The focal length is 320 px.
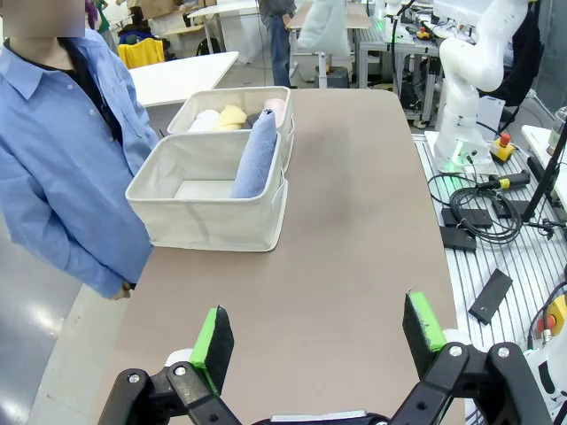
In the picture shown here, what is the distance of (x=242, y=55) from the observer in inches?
161.43

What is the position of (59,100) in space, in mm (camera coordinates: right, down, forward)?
(-447, -233, 505)

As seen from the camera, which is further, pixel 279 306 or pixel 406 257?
pixel 406 257

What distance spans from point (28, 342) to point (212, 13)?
4.220 meters

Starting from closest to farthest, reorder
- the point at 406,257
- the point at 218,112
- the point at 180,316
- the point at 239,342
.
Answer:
the point at 239,342, the point at 180,316, the point at 406,257, the point at 218,112

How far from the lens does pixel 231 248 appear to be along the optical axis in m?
0.619

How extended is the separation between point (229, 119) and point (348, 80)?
80.68 inches

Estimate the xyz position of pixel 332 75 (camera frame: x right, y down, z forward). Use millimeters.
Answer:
(419, -1170, 2474)

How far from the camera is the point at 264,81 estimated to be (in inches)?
138.43

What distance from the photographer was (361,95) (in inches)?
41.20

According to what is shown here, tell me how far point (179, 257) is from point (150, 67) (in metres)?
1.484

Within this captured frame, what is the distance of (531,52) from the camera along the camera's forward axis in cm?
145.2

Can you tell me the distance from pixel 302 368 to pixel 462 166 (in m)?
0.831

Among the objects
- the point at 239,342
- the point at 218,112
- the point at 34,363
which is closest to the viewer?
the point at 239,342

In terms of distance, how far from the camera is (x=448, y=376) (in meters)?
0.073

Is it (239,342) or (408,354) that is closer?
(408,354)

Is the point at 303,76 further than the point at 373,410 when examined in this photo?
Yes

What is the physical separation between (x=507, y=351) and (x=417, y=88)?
9.858 ft

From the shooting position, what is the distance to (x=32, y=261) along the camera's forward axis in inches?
71.75

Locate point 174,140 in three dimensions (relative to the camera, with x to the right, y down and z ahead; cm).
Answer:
(-24.9, -17.6, 70.3)

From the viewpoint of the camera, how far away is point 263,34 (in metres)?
3.898

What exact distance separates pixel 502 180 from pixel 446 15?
2.036 m

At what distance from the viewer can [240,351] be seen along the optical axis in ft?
1.578
